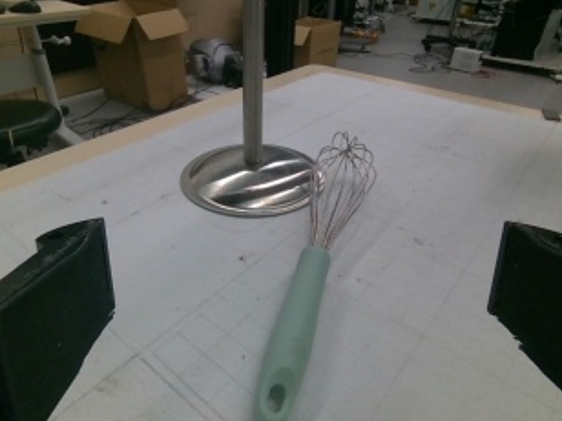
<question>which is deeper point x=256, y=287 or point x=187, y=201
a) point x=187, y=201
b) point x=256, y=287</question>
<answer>a)</answer>
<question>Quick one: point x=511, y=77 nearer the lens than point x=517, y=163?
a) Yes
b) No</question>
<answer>b)</answer>
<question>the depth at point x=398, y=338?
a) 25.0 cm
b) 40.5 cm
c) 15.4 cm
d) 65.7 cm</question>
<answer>a)</answer>
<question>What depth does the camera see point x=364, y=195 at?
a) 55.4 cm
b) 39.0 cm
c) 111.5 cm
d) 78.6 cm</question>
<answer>b)</answer>
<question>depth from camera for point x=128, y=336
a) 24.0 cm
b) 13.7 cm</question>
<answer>a)</answer>
